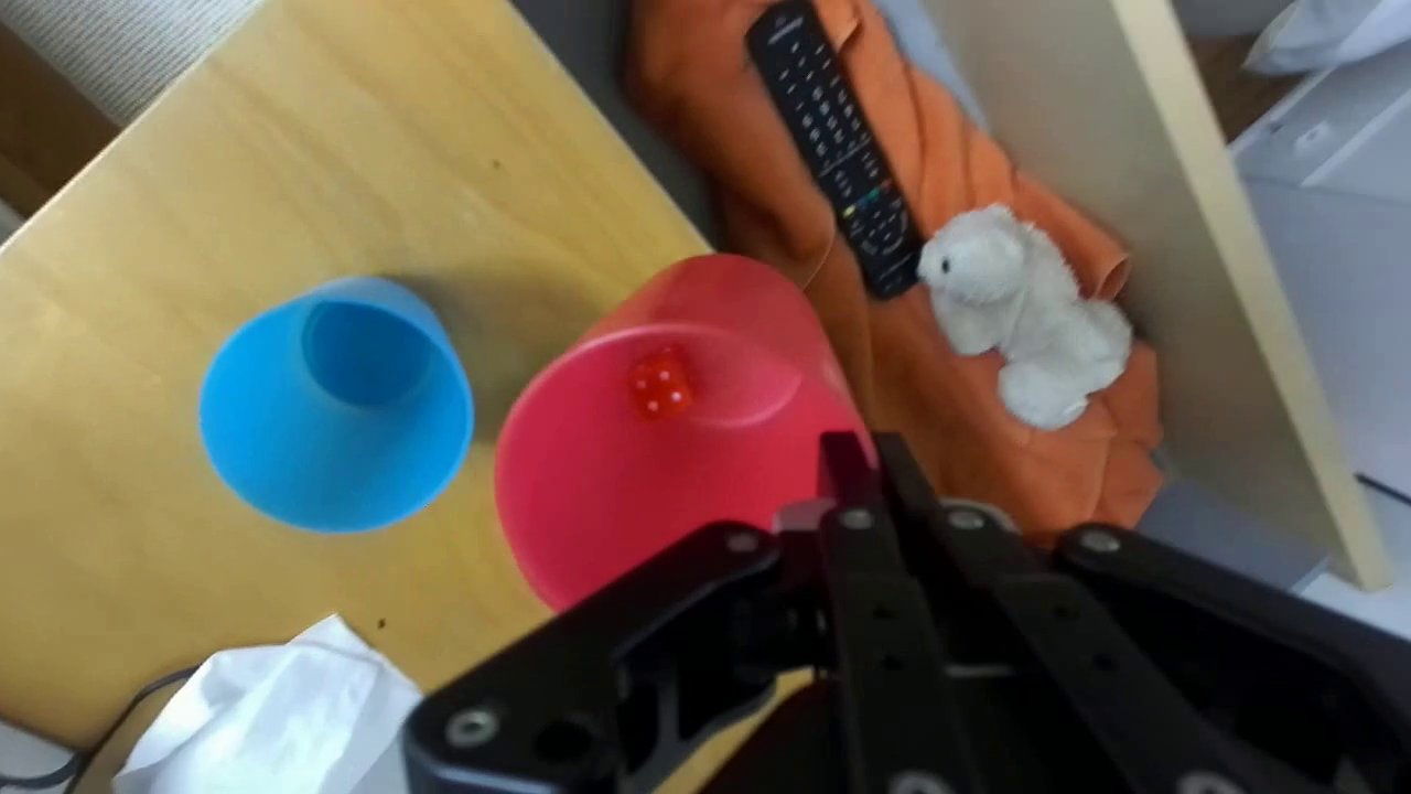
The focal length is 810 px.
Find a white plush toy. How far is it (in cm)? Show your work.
Position in the image: (997, 274)
Opposite edges: (939, 230), (1092, 391)
Size in the image = √((1092 - 939)² + (391 - 230)²) = 222 px
Real size ≈ 15.6 cm
Depth = focal length × real size / size in the image = 810 × 15.6 / 222 = 56.9 cm
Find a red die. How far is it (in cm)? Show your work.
Position in the image: (658, 384)
Opposite edges: (649, 355), (669, 416)
Size in the image = √((669 - 649)² + (416 - 355)²) = 64 px
Real size ≈ 1.8 cm
Depth = focal length × real size / size in the image = 810 × 1.8 / 64 = 22.8 cm
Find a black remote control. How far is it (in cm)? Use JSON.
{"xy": [790, 51], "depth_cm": 51.9}
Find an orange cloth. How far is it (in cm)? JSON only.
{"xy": [1075, 475], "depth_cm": 68.9}
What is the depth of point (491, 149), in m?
0.31
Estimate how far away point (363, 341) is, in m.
0.32
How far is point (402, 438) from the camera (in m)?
0.31
